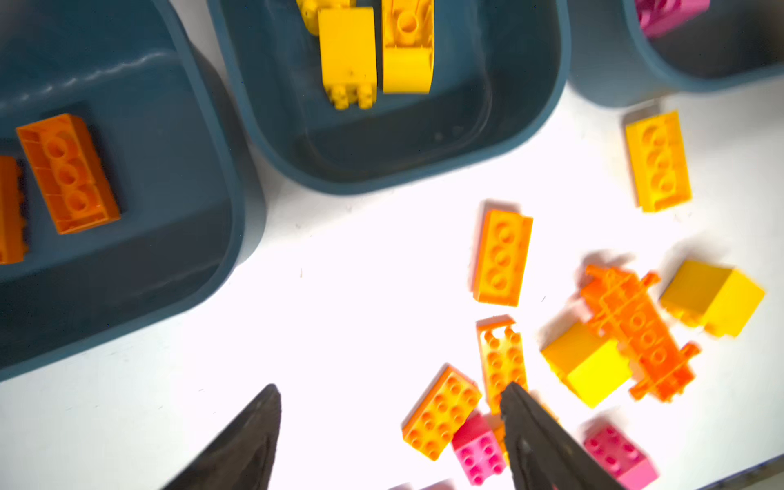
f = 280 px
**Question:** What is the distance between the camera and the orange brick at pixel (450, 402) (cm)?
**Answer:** About 21.1 centimetres

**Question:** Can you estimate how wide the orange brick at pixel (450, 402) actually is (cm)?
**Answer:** About 3.3 centimetres

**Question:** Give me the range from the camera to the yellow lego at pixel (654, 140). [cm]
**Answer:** About 20.5 centimetres

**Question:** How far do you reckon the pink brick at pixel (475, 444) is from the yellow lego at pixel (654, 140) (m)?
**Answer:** About 0.252 metres

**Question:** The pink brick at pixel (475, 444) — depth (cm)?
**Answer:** About 20.7 centimetres

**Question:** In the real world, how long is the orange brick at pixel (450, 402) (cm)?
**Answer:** About 6.4 centimetres

